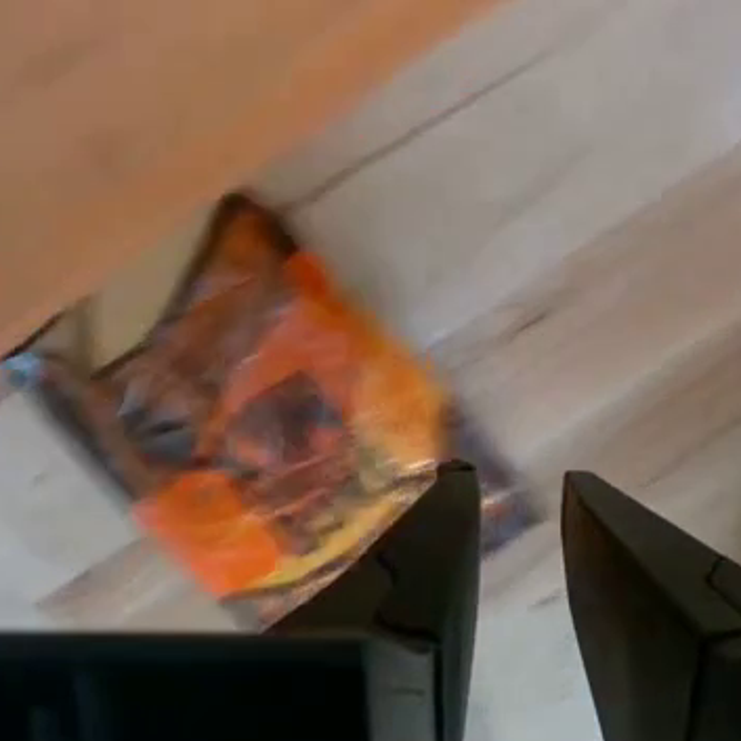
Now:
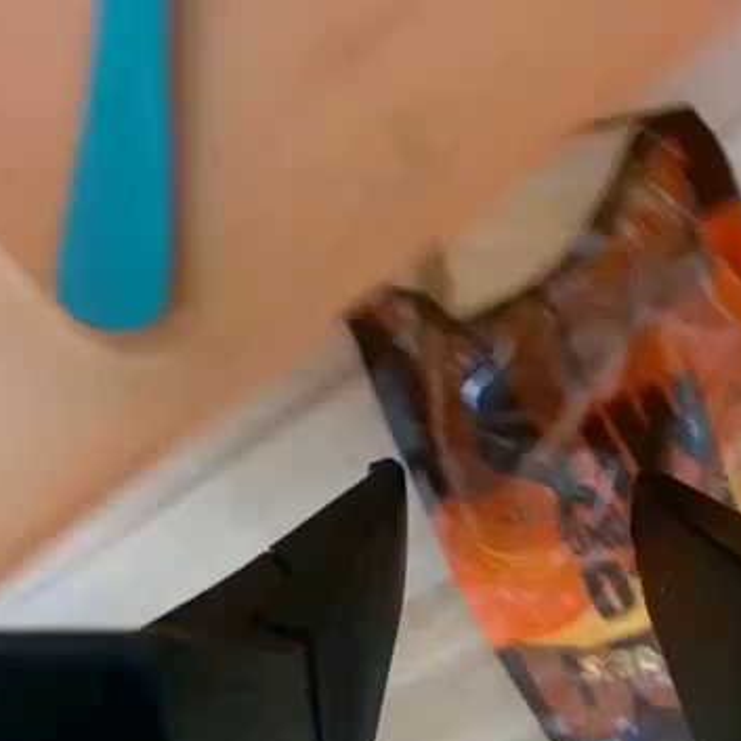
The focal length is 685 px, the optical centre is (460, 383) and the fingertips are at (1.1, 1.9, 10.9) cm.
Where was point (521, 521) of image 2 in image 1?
[206, 501]
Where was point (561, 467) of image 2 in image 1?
[224, 456]
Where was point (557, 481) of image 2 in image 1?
[225, 468]
